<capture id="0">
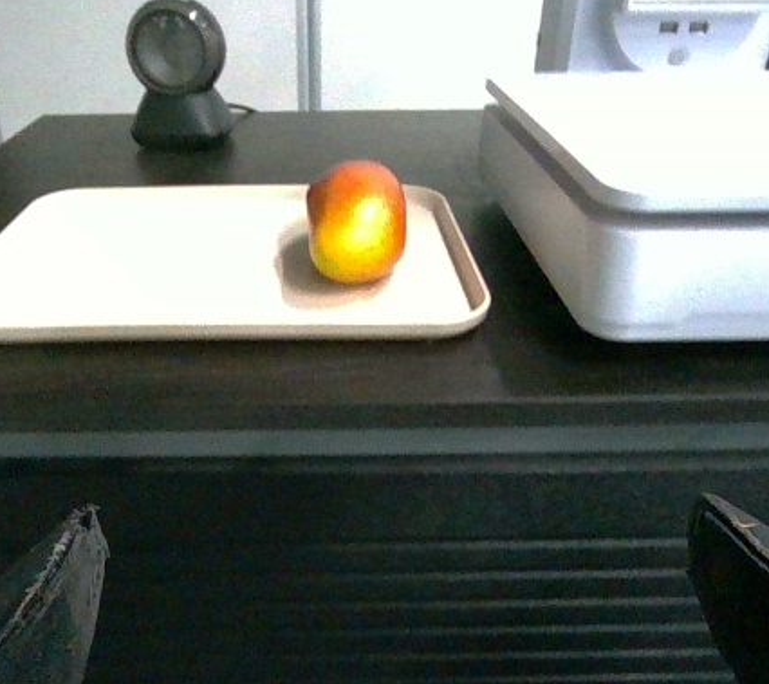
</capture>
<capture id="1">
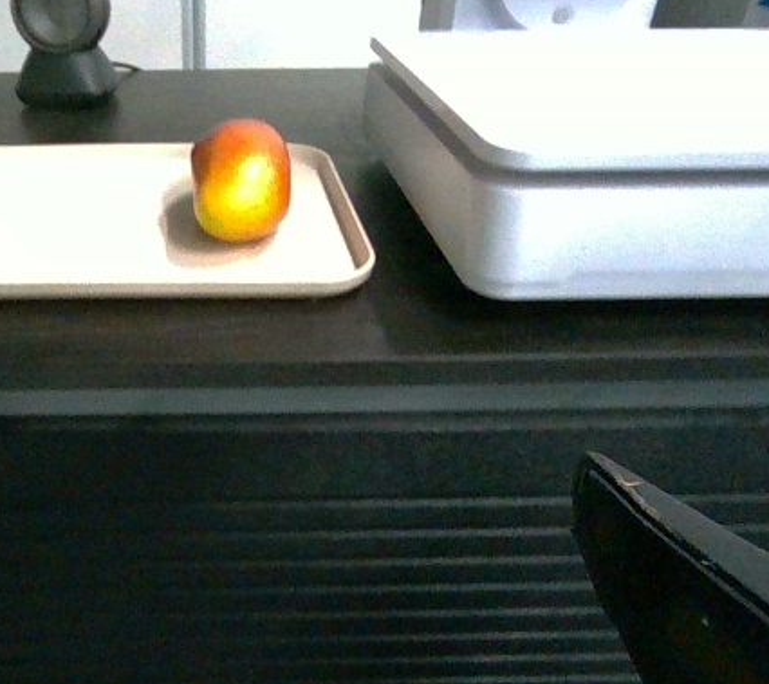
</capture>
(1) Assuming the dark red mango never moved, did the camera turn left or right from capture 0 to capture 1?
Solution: right
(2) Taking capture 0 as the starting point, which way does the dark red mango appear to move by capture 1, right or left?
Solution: left
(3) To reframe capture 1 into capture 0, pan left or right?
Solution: left
